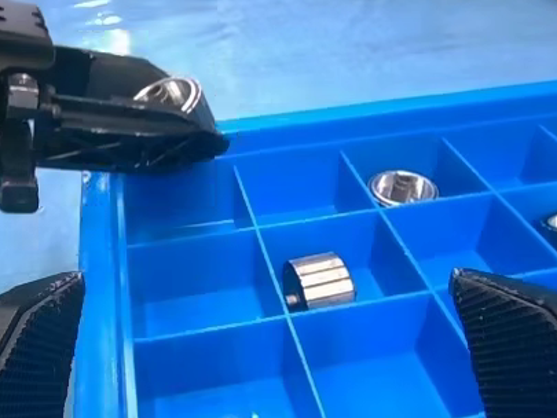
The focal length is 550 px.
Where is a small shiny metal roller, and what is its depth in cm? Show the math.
Location: (394, 187)
Edges: (371, 191), (431, 181)
Size in pixels = √((431 - 371)² + (191 - 181)²) = 61 px
Real size ≈ 3.0 cm
Distance from the camera = focal length × real size / size in pixels = 550 × 3.0 / 61 = 27.0 cm
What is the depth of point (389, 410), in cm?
20.5
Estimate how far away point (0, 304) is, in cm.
8.1
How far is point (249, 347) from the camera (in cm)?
20.3
